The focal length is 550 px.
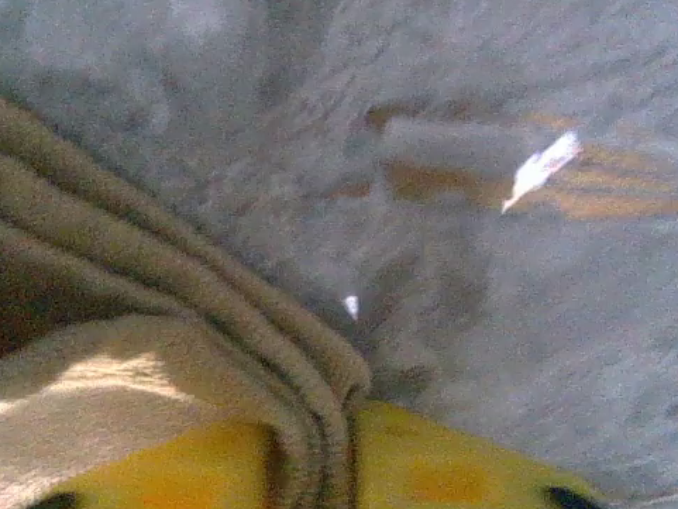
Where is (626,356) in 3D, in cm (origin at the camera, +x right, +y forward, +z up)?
(4.3, 8.6, -1.5)

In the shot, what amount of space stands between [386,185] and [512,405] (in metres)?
0.046

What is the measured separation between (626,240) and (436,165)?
2.8cm

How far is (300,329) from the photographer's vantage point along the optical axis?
0.078 metres

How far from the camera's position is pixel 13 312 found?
7.0cm

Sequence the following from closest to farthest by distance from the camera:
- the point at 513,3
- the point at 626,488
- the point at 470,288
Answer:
the point at 513,3 < the point at 470,288 < the point at 626,488

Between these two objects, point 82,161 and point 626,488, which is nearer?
point 82,161

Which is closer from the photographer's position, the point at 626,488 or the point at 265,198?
the point at 265,198

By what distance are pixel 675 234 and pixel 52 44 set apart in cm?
8.0

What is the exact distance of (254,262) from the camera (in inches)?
2.94

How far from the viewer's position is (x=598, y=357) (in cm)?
8.6

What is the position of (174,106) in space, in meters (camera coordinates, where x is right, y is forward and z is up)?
(-0.019, 0.062, 0.017)

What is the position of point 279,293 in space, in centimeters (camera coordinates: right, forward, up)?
(-0.8, 7.6, -0.5)

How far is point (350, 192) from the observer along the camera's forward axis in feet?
0.225

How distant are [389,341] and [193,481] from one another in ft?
0.109

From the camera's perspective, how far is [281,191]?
0.223ft

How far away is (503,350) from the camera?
0.085m

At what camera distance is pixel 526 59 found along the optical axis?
61mm

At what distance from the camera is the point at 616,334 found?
0.084 metres

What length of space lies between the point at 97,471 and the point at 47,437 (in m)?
0.014

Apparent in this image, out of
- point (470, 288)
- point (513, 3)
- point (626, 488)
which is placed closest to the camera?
point (513, 3)
